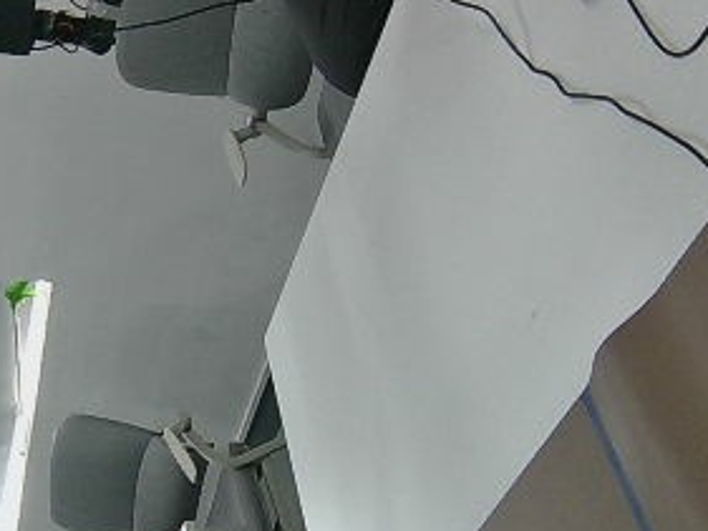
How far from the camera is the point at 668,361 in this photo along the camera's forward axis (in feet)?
2.399

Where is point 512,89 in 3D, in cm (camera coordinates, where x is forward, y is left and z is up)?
(113.6, -14.7, 16.5)

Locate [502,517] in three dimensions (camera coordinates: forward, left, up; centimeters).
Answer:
(90.4, -11.2, -19.2)

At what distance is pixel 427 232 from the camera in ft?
4.227

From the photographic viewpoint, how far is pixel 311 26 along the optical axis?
4.861ft

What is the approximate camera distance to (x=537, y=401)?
1.067 metres

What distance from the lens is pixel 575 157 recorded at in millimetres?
1030

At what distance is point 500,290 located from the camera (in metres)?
1.138

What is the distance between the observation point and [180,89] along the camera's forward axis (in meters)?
2.474

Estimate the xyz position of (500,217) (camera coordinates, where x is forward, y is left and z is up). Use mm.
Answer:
(1144, -137, 45)

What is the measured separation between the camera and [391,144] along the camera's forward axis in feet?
4.567

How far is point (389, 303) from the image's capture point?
1372mm

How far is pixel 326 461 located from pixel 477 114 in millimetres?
555

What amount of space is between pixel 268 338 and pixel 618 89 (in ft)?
3.004

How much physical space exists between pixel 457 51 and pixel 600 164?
302 millimetres
